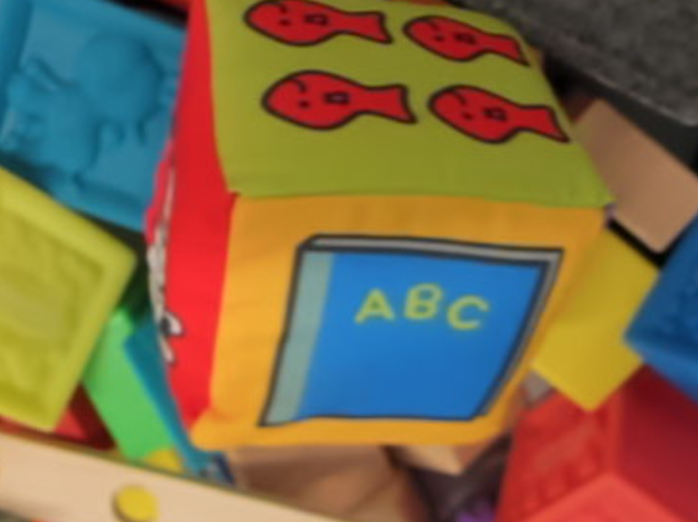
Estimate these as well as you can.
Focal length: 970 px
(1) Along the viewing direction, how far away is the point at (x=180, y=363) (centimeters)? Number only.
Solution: 20.4
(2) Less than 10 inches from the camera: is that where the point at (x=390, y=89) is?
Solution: Yes.
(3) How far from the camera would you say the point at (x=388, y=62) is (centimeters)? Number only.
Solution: 20.2
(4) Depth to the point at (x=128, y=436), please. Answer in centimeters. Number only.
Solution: 29.1
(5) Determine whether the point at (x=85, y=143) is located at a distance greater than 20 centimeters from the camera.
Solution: Yes.
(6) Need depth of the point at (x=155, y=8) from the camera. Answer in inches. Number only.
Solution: 10.7
